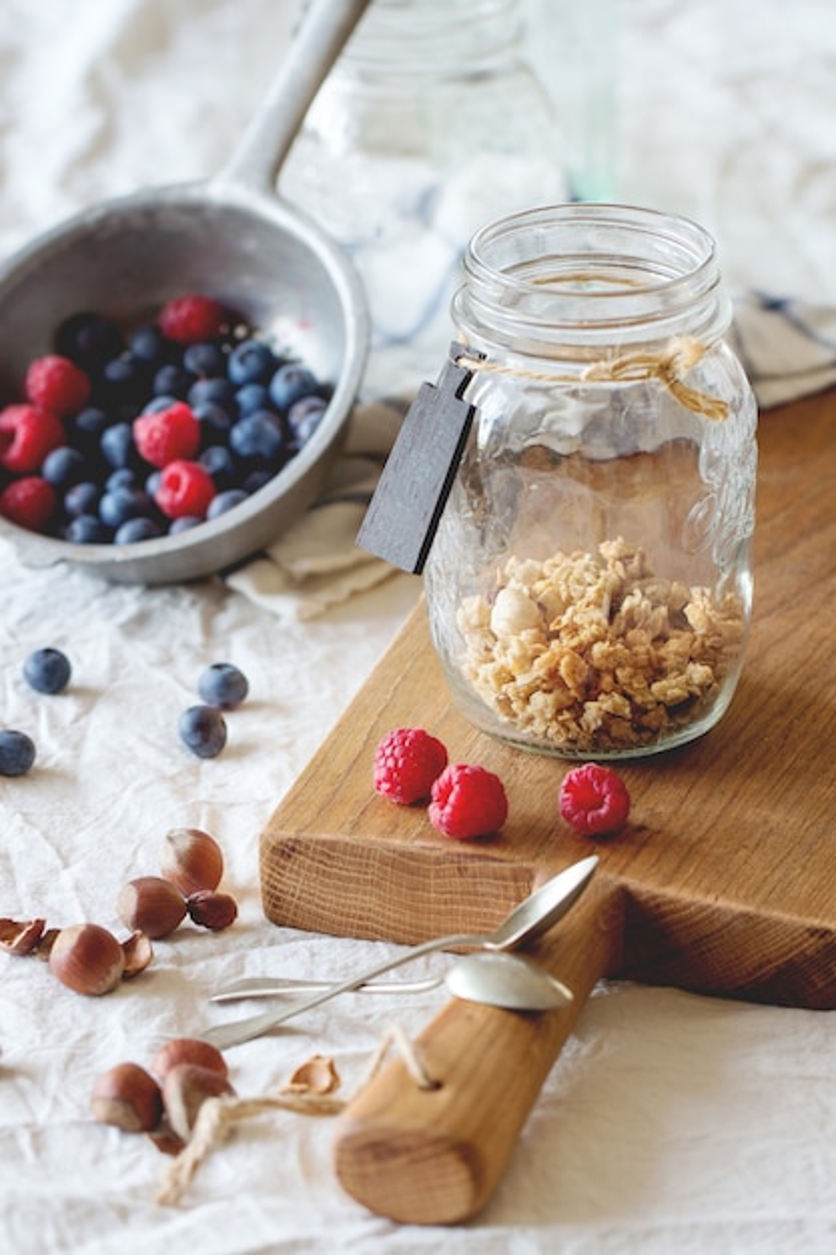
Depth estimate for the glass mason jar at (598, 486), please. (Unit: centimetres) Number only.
66.4

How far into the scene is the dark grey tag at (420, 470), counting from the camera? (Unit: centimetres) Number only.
65.1

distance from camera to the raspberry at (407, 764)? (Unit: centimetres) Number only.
65.5

